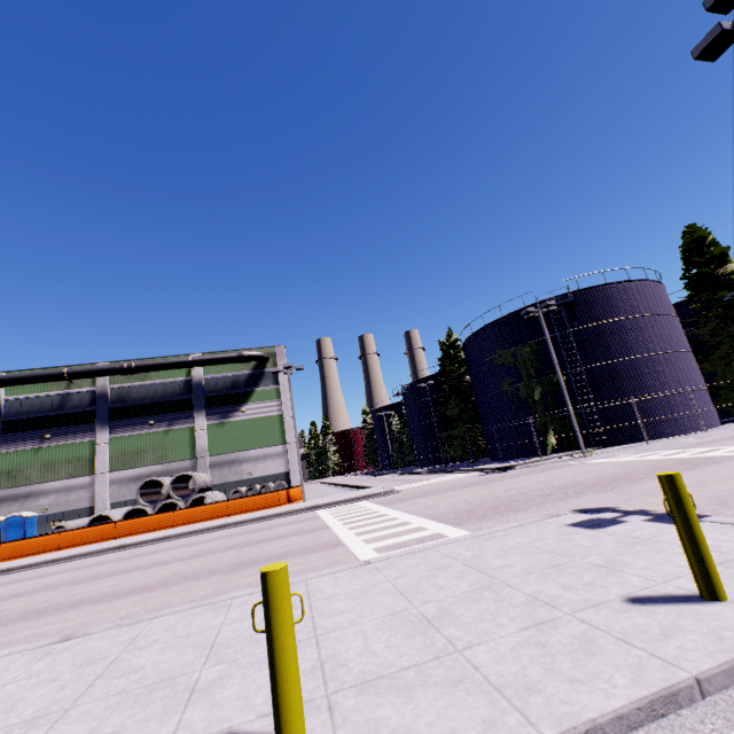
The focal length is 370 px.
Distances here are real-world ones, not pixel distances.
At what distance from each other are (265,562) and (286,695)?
328 inches

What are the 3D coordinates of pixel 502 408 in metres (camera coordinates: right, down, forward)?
(12.07, 3.72, 32.59)

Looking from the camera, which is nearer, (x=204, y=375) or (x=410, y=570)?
(x=410, y=570)

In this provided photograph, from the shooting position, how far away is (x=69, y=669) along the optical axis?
15.3ft

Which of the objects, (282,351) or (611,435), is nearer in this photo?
(611,435)

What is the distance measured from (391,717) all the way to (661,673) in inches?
78.7

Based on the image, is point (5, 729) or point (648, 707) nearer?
point (648, 707)

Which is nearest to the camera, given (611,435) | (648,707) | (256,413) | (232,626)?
(648,707)

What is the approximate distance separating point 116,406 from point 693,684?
1559 inches

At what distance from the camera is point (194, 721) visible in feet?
10.2

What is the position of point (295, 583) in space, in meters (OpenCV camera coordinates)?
(-1.29, 3.90, 6.62)

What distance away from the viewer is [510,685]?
2852 millimetres

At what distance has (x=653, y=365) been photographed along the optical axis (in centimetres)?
2741

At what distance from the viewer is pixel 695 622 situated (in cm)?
323

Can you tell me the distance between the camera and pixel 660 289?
3041 cm

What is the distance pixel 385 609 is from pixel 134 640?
3.68 meters

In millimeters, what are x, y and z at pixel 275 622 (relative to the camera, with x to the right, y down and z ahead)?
(-667, 1867, 2686)

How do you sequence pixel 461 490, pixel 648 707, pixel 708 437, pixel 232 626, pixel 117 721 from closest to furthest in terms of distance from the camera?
pixel 648 707
pixel 117 721
pixel 232 626
pixel 461 490
pixel 708 437

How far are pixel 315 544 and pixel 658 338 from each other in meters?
30.3

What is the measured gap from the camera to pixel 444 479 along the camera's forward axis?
85.9 feet

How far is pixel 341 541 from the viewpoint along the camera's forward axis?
10.9 meters

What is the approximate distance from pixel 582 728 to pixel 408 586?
327cm

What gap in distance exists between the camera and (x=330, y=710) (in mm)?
2941
